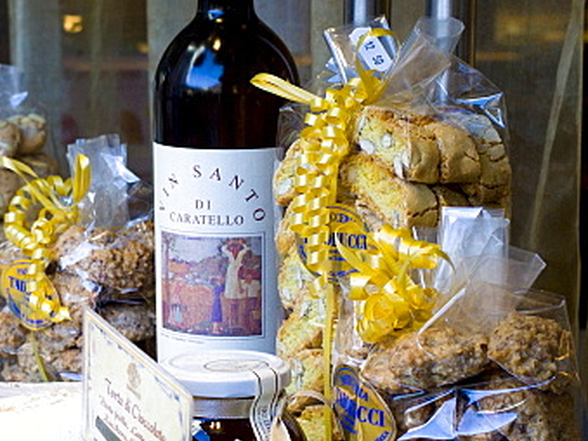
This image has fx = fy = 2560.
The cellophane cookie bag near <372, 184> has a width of 0.12 m.
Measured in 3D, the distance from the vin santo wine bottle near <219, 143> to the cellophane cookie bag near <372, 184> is 0.13 m.
